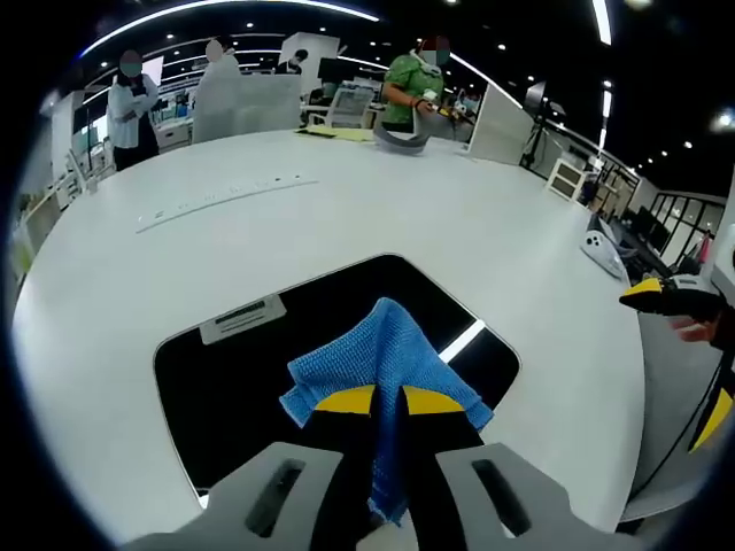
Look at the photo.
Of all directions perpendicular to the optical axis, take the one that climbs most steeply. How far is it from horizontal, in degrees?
49
